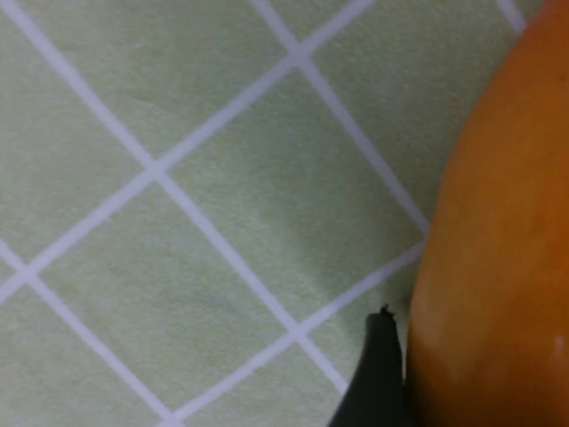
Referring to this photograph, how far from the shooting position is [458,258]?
0.078 meters

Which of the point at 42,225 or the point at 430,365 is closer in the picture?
the point at 430,365

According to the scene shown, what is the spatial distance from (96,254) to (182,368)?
0.035 metres

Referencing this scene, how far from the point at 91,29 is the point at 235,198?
1.79 inches

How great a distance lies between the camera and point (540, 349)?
65 millimetres

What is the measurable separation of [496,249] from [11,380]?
4.82 inches

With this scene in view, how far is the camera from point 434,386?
0.271 feet

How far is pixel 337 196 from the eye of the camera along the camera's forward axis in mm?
123

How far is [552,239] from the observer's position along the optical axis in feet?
0.212

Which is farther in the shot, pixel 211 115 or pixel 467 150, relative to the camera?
pixel 211 115

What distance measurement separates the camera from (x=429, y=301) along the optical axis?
85mm

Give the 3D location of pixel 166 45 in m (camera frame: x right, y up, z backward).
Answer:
(-0.025, 0.035, -0.116)

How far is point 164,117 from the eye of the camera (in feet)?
0.392

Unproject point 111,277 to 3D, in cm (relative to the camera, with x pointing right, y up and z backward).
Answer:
(-4.1, -1.5, -12.9)

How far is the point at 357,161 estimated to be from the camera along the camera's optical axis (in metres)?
0.121

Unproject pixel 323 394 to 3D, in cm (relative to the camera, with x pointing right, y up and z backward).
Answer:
(1.0, -4.6, -13.7)

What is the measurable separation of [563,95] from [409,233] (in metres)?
0.060

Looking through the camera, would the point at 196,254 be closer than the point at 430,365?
No

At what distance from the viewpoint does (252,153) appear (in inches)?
4.78

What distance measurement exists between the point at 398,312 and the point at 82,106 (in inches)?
3.39
